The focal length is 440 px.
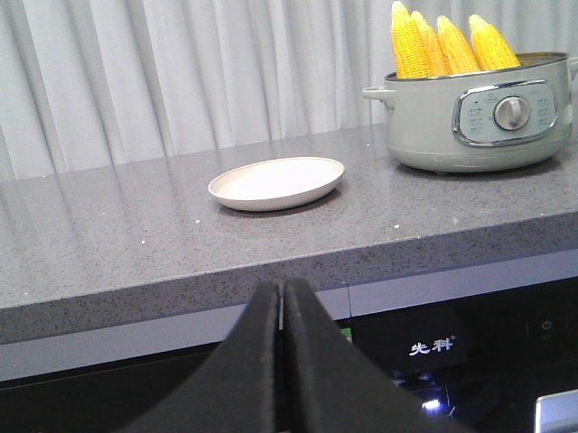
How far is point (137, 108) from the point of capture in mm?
1029

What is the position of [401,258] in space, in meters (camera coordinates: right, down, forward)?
(0.128, 0.061, 0.465)

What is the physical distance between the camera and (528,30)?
3.453 ft

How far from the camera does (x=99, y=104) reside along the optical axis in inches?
41.03

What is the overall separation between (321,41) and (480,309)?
0.713m

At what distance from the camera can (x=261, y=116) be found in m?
1.060

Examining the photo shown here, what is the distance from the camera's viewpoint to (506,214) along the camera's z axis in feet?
1.576

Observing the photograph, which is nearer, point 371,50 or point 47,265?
point 47,265

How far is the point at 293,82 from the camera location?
40.54 inches

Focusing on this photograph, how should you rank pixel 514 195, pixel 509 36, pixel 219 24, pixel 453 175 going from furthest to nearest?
pixel 509 36, pixel 219 24, pixel 453 175, pixel 514 195

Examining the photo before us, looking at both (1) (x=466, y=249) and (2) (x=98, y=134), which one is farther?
(2) (x=98, y=134)

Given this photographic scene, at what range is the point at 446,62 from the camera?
707 mm

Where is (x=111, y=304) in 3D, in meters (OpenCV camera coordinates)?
(-0.168, 0.106, 0.457)

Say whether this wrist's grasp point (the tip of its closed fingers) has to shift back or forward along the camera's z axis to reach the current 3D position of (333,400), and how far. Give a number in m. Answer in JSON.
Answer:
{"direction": "back", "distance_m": 0.054}

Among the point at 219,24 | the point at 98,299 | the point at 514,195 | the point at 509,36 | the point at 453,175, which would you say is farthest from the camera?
the point at 509,36

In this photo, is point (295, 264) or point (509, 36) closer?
point (295, 264)

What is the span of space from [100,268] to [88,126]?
63.7cm

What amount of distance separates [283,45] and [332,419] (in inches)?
39.61

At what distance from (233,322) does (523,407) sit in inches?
14.95

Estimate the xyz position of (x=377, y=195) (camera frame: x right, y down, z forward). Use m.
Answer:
(0.132, -0.005, 0.593)

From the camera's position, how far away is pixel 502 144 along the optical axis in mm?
552

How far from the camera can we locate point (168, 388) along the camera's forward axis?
0.502 m

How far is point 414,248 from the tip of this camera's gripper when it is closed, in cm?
37.0

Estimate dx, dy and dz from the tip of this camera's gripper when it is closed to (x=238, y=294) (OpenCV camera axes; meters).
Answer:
(-0.041, 0.069, 0.346)

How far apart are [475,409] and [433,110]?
374 millimetres

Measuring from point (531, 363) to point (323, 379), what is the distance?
574 millimetres

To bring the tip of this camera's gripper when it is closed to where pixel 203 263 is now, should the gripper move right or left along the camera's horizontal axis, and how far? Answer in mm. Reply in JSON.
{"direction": "left", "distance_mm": 79}
